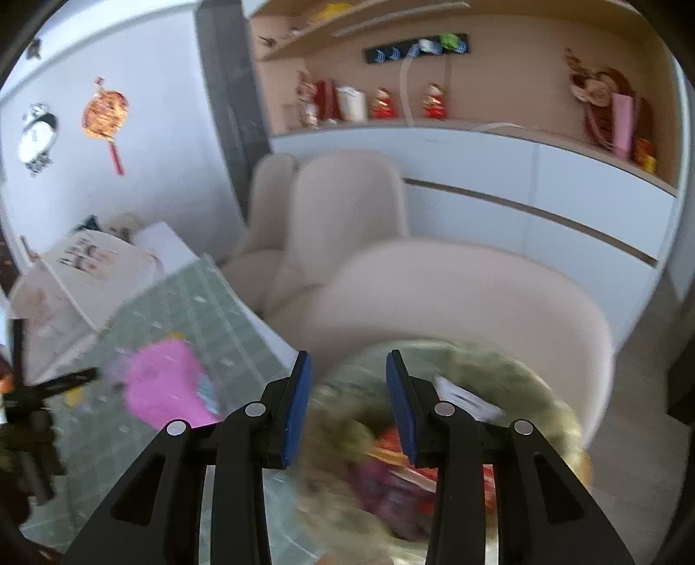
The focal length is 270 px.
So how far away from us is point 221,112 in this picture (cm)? 143 cm.
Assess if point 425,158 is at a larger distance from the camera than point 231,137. No.
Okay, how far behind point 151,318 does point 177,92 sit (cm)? 85 cm.
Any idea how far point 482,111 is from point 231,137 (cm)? 158 cm.
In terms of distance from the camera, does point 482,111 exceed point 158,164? No.
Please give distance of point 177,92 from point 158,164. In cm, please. 59 cm.
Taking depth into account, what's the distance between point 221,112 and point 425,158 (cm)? 160 cm.
